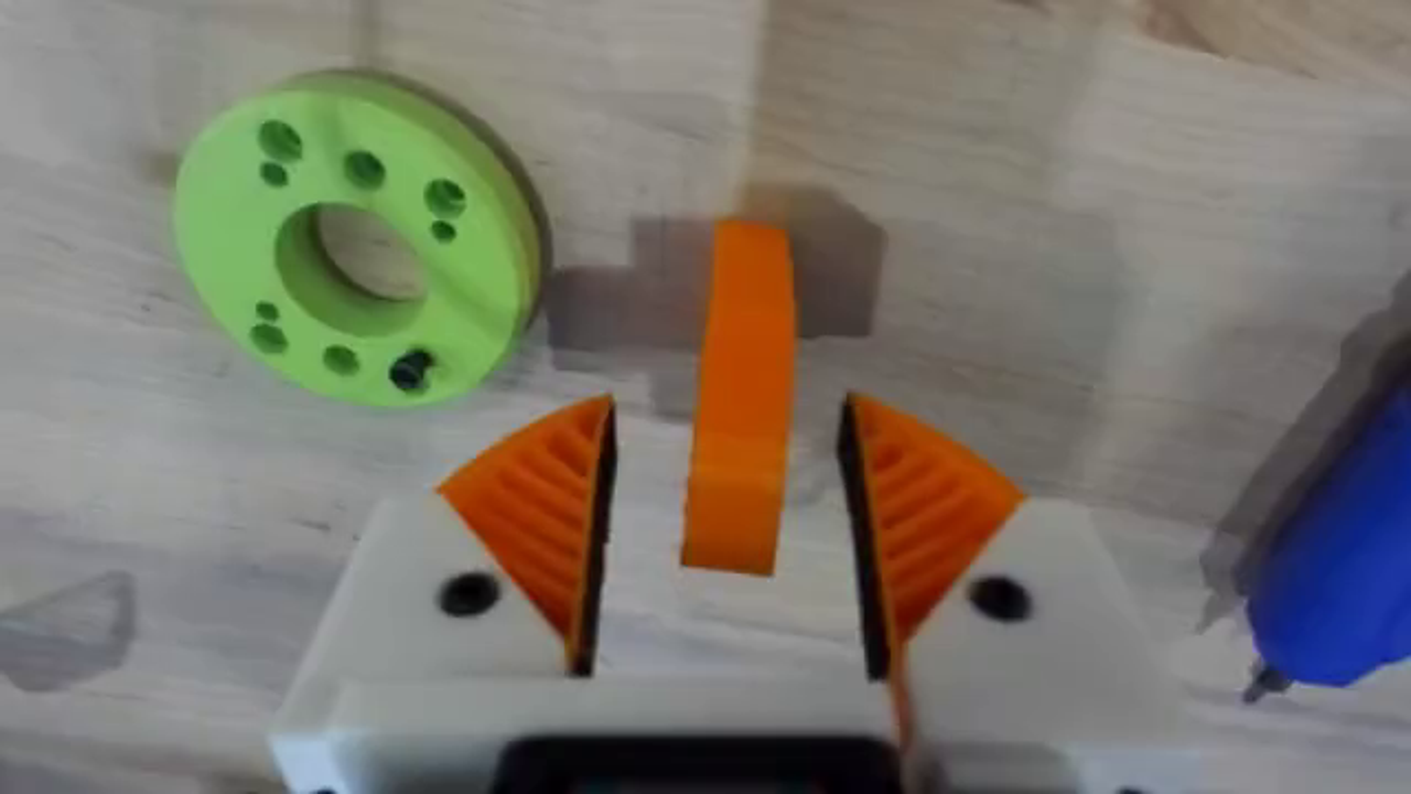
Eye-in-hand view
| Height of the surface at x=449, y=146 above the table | 1.9cm |
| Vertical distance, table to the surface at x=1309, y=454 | 0.0cm |
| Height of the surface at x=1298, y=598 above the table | 3.2cm |
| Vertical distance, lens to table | 20.3cm |
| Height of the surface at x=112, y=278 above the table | 0.0cm |
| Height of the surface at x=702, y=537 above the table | 8.5cm |
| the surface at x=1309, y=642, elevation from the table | 3.8cm |
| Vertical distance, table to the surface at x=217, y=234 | 2.1cm |
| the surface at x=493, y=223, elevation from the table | 2.1cm |
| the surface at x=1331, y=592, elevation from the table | 3.7cm |
